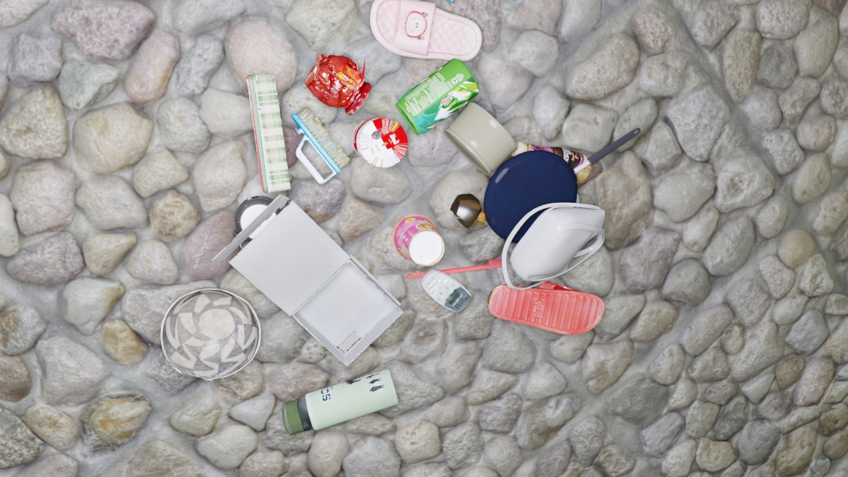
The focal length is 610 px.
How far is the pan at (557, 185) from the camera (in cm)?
121.4
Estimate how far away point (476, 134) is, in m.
1.13
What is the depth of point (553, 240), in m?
1.20
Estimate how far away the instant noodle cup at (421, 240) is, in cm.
119.3
